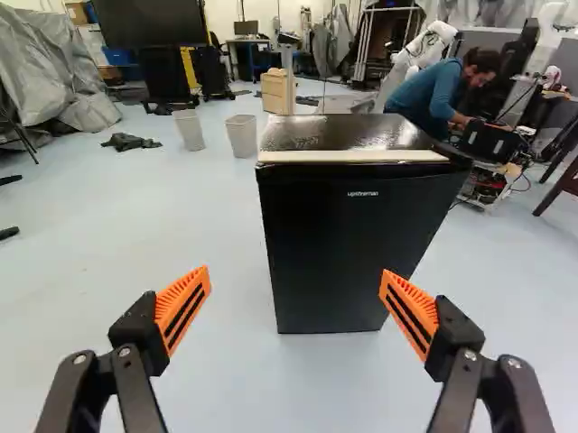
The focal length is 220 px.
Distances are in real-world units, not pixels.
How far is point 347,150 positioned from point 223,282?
92.5 cm

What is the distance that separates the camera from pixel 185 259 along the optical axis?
48.80 inches

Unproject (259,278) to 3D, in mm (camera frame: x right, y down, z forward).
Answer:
(-206, 278, 1142)

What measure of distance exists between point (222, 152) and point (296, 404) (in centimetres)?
236.4

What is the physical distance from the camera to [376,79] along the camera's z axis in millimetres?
4905

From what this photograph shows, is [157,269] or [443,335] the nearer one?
[443,335]

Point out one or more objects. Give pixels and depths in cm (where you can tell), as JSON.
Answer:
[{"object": "big grey sheet", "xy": [45, 76]}, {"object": "small bin", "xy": [188, 133], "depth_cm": 229.4}, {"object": "wooden box", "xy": [275, 93], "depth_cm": 332.0}]

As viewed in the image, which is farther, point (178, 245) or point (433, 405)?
point (178, 245)

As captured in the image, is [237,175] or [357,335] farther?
[237,175]

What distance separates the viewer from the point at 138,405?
0.080 meters

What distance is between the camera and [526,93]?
131.3 centimetres

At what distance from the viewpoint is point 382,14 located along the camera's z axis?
4.044 m

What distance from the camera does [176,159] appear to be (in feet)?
7.499

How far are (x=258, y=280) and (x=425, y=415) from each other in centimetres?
84.1

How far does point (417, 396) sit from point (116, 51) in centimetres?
608.8

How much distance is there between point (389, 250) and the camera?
1.962ft

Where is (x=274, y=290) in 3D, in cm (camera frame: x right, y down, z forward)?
(-8.2, 21.4, 71.9)

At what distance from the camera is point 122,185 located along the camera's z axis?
188.5 cm
